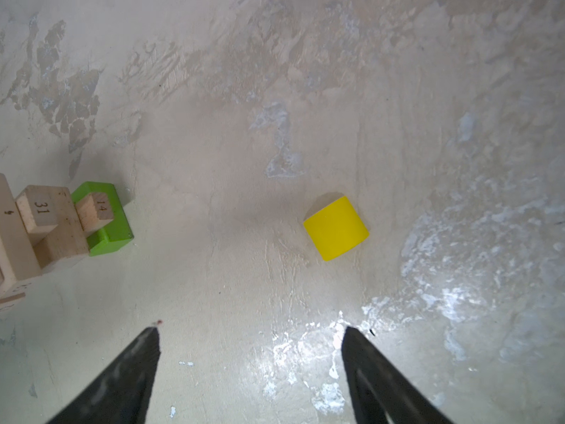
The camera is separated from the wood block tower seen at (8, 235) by 149 millimeters.
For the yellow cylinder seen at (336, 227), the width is 34 millimeters.
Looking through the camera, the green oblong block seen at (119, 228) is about 232 millimeters away.
